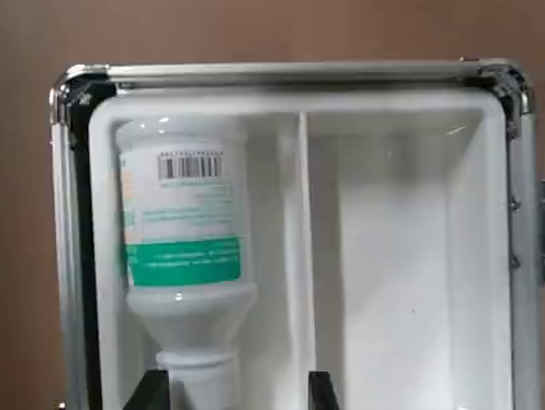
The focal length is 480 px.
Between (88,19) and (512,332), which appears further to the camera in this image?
(88,19)

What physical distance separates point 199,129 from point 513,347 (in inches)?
5.23

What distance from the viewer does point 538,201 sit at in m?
0.163

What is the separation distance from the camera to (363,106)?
16.5cm

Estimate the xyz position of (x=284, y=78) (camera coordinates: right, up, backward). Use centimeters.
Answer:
(0.4, 4.1, -16.2)

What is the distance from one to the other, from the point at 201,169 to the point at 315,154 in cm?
5.9

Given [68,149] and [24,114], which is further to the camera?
[24,114]

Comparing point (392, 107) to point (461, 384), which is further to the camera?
point (461, 384)

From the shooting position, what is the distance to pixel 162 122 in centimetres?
15.7

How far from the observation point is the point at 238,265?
15.8 centimetres

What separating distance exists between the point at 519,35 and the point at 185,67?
227 millimetres

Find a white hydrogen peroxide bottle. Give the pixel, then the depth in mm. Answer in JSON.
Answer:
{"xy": [184, 236], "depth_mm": 153}

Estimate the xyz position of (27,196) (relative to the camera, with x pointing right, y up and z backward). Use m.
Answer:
(-0.137, 0.004, -0.268)

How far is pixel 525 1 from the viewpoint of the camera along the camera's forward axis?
0.964 feet

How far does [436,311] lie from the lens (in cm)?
19.9

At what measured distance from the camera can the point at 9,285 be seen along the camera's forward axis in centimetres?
26.5

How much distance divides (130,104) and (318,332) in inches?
4.43

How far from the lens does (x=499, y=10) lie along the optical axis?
0.292 meters
